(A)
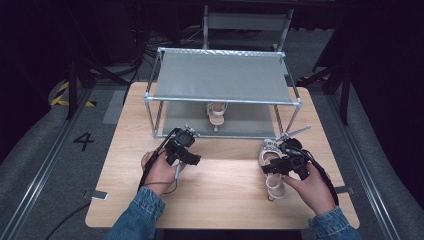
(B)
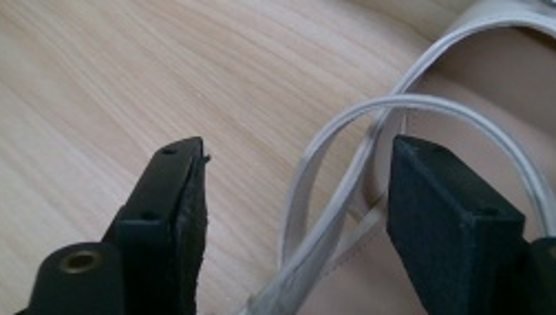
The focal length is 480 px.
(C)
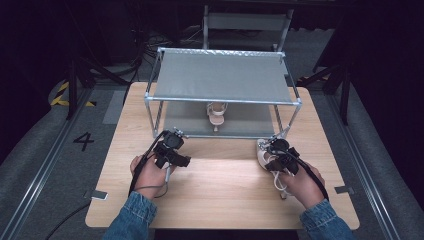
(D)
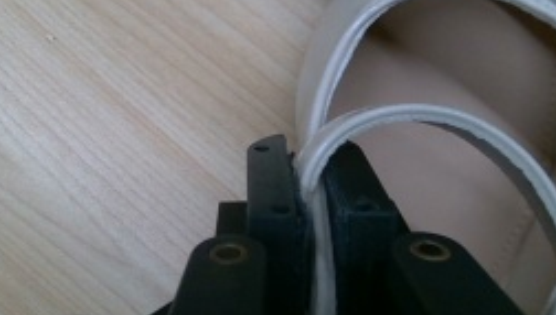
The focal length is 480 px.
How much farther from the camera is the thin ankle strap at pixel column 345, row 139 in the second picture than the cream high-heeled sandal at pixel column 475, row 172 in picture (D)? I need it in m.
0.055 meters
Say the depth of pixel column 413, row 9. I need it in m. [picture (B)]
Around 0.183 meters
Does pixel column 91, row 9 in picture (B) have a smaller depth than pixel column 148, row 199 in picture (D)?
Nope
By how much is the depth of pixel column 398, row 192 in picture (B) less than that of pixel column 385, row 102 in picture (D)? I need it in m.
0.031 meters
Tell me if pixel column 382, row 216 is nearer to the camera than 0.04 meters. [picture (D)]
Nope
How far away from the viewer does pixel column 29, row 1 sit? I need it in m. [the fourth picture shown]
Around 0.143 meters
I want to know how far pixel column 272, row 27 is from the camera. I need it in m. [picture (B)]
Around 0.194 meters
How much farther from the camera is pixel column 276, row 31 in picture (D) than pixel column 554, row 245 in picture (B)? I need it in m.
0.073 meters
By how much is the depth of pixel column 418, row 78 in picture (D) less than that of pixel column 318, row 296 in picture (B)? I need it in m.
0.047 meters
